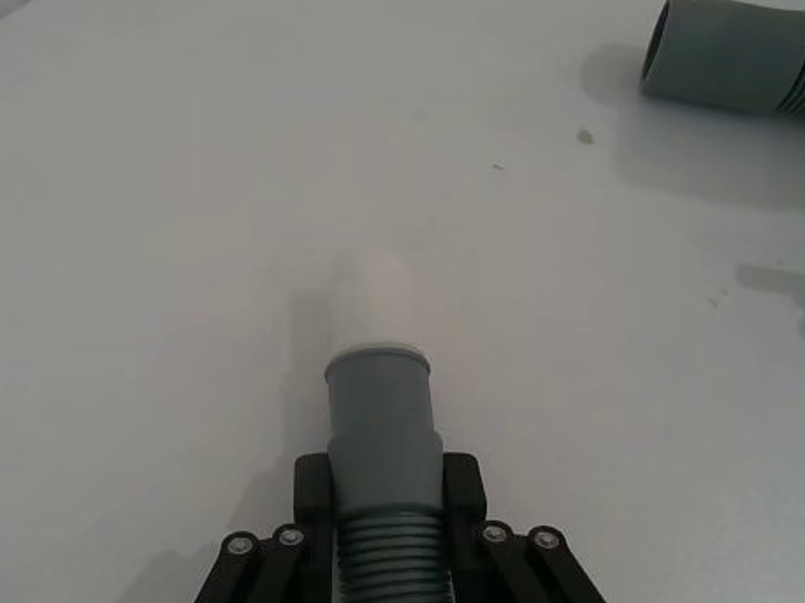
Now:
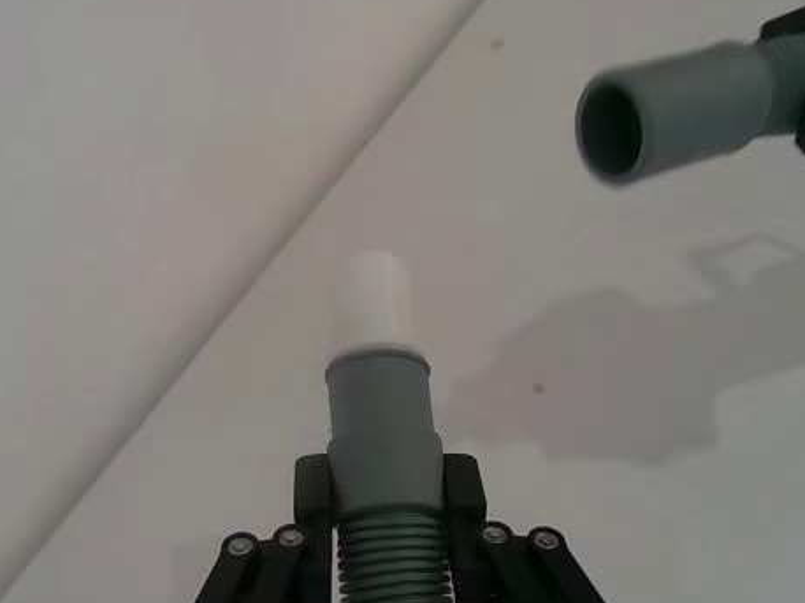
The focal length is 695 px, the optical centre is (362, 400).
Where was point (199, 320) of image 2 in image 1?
out of view
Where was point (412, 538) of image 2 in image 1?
moved
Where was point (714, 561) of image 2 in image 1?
[780, 427]
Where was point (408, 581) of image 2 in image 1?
moved
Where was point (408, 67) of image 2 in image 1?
out of view
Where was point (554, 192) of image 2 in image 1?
out of view
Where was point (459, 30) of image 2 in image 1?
out of view
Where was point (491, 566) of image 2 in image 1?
on the gripper
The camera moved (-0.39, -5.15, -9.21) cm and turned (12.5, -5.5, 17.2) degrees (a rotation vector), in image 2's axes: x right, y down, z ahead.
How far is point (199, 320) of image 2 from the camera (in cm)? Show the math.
Same point in image 1: out of view, so can't triangulate
Estimated depth ≈ 34.9 cm
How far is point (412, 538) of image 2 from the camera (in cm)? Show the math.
Same point in image 1: it moved, so can't triangulate
Estimated depth ≈ 14.6 cm
